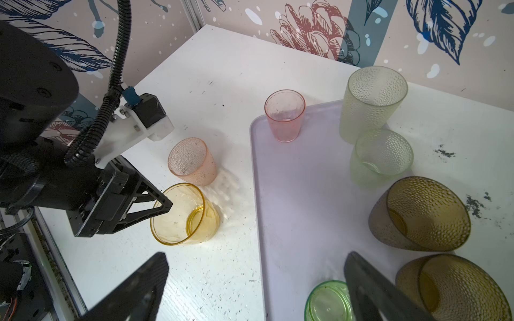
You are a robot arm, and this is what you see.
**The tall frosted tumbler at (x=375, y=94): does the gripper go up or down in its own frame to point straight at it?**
Up

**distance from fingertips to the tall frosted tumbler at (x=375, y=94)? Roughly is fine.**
337 millimetres

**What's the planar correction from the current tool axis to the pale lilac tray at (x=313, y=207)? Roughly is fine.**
Right: 102 millimetres, then down: 128 millimetres

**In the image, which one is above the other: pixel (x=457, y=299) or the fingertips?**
The fingertips

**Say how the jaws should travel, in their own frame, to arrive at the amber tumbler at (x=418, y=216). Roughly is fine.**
Right: 230 millimetres, then down: 96 millimetres, then forward: 127 millimetres

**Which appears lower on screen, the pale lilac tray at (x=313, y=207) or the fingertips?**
The fingertips

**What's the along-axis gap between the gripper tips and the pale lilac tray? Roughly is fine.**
182 millimetres

